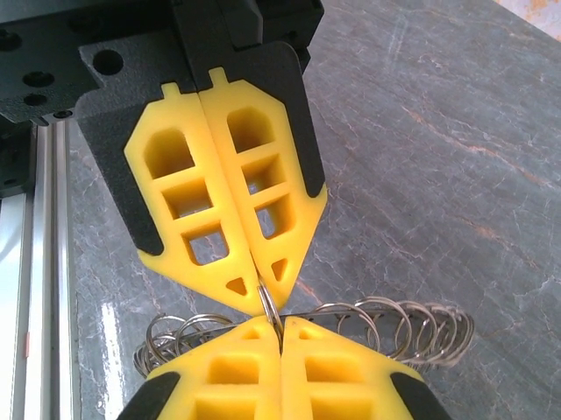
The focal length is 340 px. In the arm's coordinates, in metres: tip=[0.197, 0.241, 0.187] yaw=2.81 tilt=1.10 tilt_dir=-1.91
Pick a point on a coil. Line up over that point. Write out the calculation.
Coil: pixel (427, 336)
Spot straight below the gripper: (281, 411)
Error right in the picture: about 0.112 m
Error up in the picture: about 0.049 m
Picture right, in the arm's axes = (cos(yaw), sin(yaw)) = (cos(2.81), sin(2.81)) = (-0.946, 0.326)
Picture up, in the arm's axes = (-sin(yaw), cos(yaw)) = (-0.326, -0.946)
Move = error right * picture right + error up * picture up = 0.112 * (-0.946, 0.326) + 0.049 * (-0.326, -0.946) = (-0.122, -0.010) m
Target = tip + move = (0.197, 0.241) + (-0.122, -0.010) = (0.075, 0.231) m
Length of the move = sqrt((-0.122)^2 + (-0.010)^2) = 0.122 m
Lined up before moving (within 0.02 m)? 0.122 >= 0.02, so no
